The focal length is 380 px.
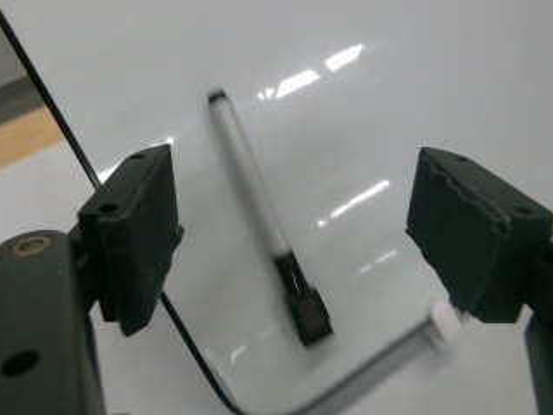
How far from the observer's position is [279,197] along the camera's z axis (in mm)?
174

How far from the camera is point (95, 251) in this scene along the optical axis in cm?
7.9

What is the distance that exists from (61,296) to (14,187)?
1.050ft

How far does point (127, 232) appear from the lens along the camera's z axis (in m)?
0.076

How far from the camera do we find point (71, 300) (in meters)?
0.061

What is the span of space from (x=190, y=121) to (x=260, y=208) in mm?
48

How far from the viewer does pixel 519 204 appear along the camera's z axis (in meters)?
0.079

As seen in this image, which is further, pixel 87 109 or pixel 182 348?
pixel 182 348

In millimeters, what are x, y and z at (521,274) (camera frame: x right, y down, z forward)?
(51, 14, 79)

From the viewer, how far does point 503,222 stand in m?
0.076

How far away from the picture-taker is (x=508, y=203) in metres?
0.079

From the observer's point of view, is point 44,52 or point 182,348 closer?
point 44,52

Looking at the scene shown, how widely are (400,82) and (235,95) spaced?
8.5cm

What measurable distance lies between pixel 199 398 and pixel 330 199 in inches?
5.40

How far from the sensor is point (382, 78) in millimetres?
188

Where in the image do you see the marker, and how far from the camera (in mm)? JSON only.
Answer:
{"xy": [268, 227], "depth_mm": 171}

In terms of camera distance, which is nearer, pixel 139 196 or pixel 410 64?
pixel 139 196

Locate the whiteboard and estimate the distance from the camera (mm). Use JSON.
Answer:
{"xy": [443, 95], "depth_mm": 198}

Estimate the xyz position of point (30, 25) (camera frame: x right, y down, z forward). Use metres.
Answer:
(-0.096, -0.071, 0.143)
